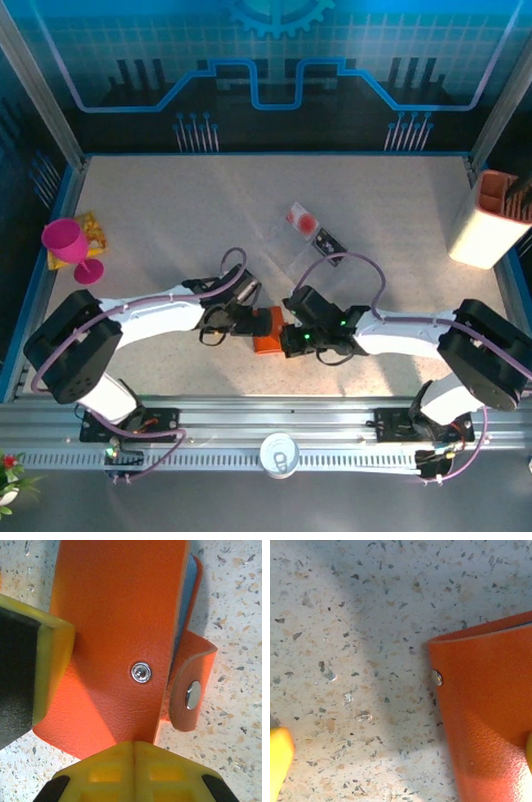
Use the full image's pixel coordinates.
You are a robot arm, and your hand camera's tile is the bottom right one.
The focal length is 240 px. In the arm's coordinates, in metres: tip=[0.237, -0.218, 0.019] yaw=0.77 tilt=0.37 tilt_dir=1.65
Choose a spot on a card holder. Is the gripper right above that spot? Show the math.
Card holder: at (513, 703)
Spot straight below the gripper: (401, 729)
Offset right in the picture ≈ 0.037 m
Offset up in the picture ≈ 0.018 m
Picture right, in the arm's axes = (cos(yaw), sin(yaw)) = (cos(0.77), sin(0.77)) = (0.718, 0.696)
Picture up, in the arm's axes = (-sin(yaw), cos(yaw)) = (-0.696, 0.718)
Move = offset right · picture right + offset up · picture up = 0.037 · (0.718, 0.696) + 0.018 · (-0.696, 0.718) = (0.014, 0.039) m
New position = tip + move = (0.237, -0.218) + (0.014, 0.039) = (0.251, -0.179) m
Length of the move = √(0.014² + 0.039²) = 0.041 m
Lined up (within 0.02 m)? 0.041 ≥ 0.02, so no
